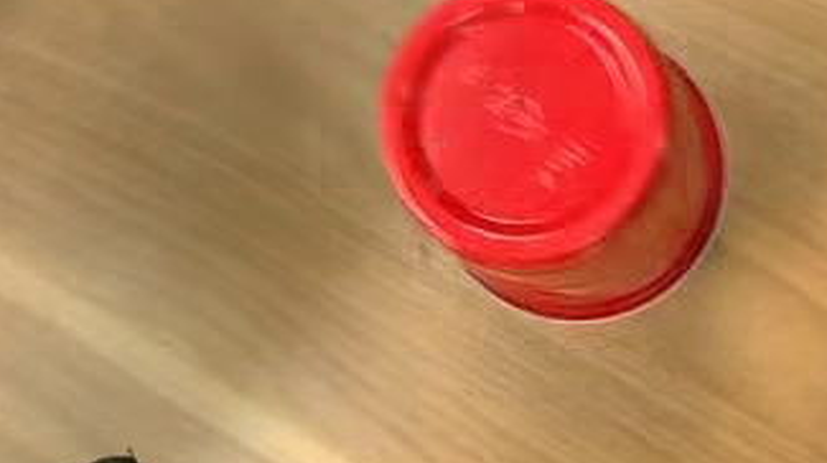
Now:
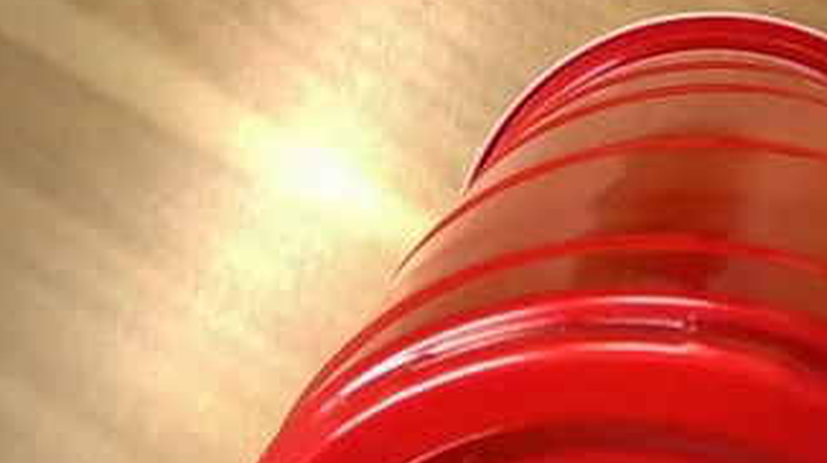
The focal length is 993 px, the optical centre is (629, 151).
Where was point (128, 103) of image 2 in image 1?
[269, 458]
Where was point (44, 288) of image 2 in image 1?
out of view
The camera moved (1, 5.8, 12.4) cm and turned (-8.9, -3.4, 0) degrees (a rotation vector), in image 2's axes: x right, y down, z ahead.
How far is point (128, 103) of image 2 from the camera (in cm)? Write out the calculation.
Match in image 1: (269, 458)
Lens distortion: small
With the camera's turn undone = (269, 458) rotated by (8.9, 3.4, 0) degrees = (345, 291)
Shift in x = 345 - 128 = 217 px
Pixels from centre = 345 - 629 = -284 px
Depth = (focal length × move right - pixels from centre × move ahead) / shift = (993 × 1 - (-284) × 12.4) / 217 = (993 - (-3521.6)) / 217 = 4514.6 / 217 = 20.8 cm
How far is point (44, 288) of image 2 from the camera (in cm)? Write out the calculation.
Match in image 1: out of view, so can't triangulate
Depth by eye ≈ 21.2 cm
